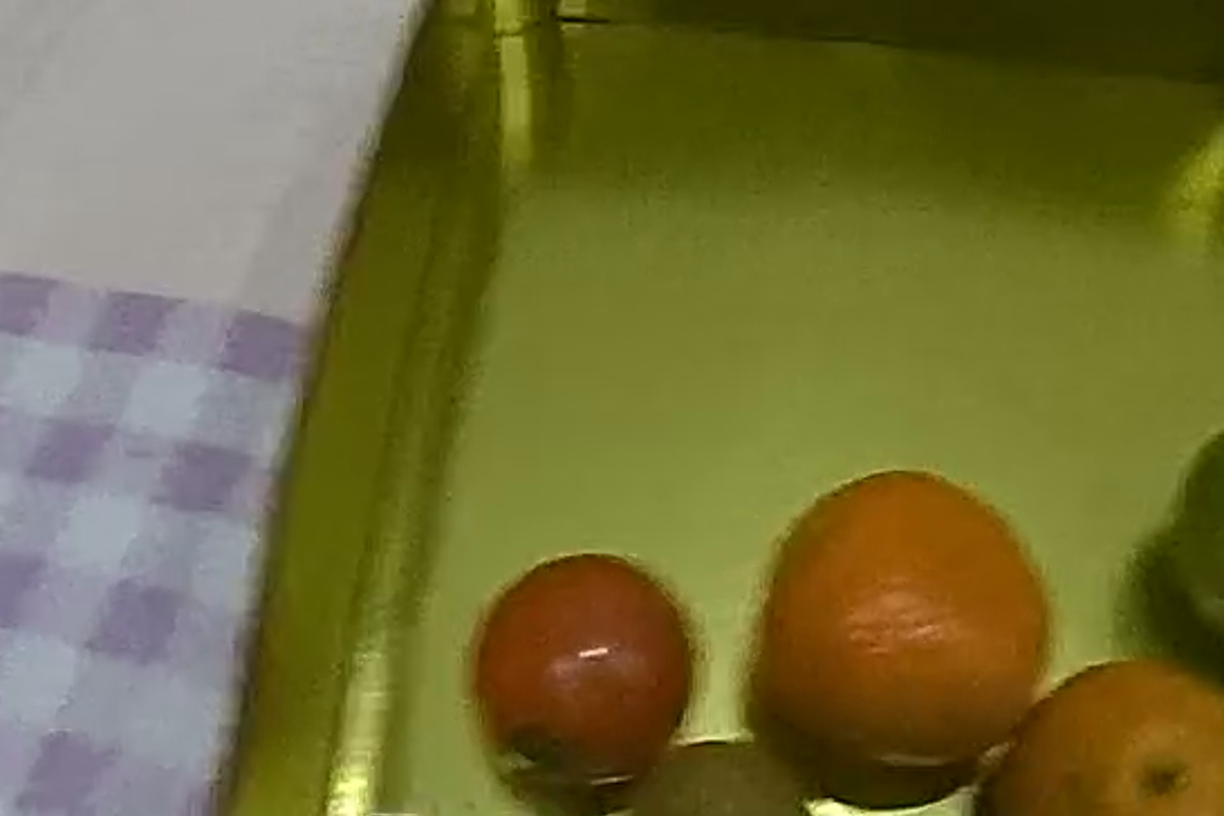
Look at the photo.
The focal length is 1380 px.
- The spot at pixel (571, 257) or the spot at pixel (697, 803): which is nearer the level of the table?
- The spot at pixel (571, 257).
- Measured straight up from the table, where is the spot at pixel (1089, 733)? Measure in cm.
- 2.6 centimeters.
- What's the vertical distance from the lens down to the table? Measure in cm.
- 18.7 centimeters.
